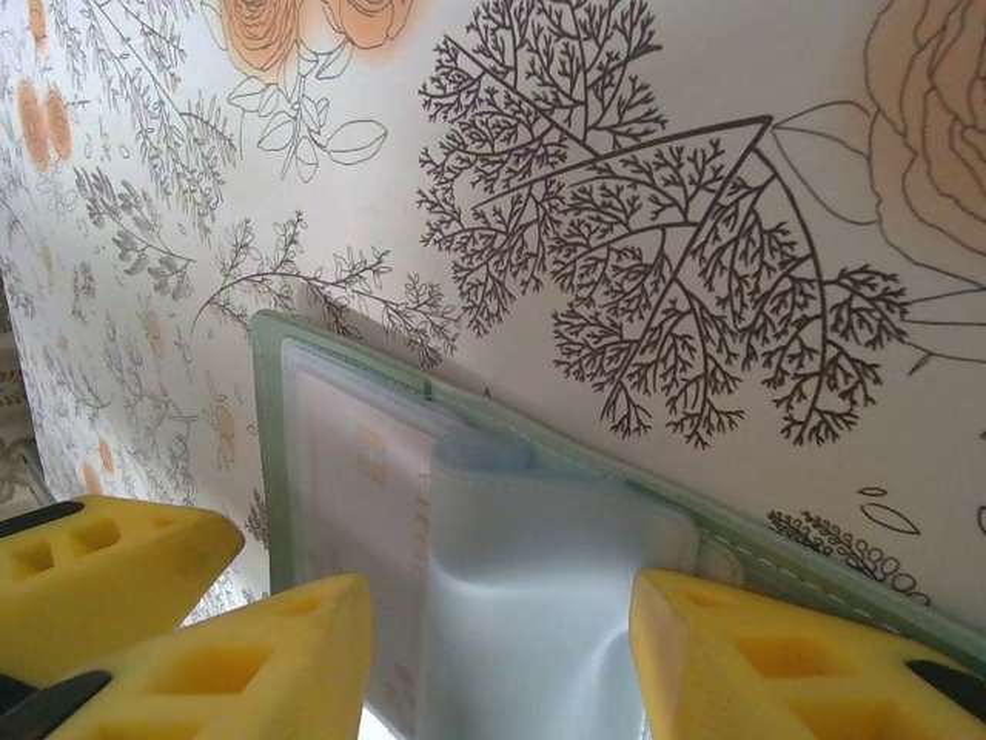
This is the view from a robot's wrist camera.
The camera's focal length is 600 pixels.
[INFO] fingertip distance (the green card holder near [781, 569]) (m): 0.04
